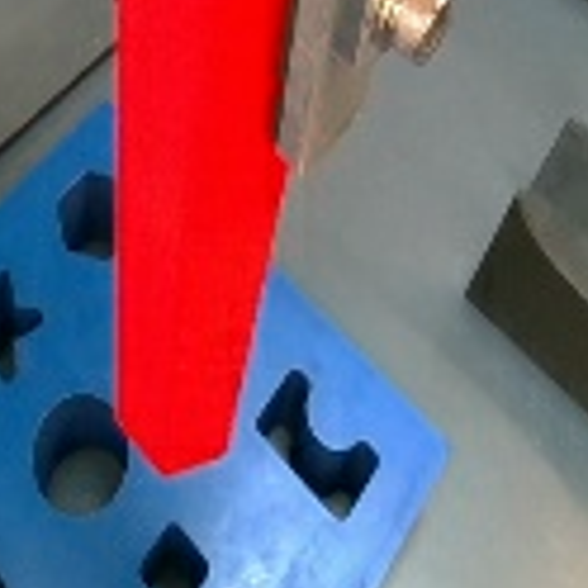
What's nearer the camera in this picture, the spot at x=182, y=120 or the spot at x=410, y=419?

spot at x=182, y=120

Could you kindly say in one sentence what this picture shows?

It shows a close view of a bright red, elongated piece above a blue board with shaped holes on a grey surface.

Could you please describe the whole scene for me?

A long, bright red piece with a faceted lower end hangs over a blue board that has cut-outs of various shapes, including a round one. The board lies on a grey surface, with a metal part next to the red piece at the top. A dark, angular block-like object is at the right edge.

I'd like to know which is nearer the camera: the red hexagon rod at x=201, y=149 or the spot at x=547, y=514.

red hexagon rod at x=201, y=149

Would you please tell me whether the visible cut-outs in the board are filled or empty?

They look empty.

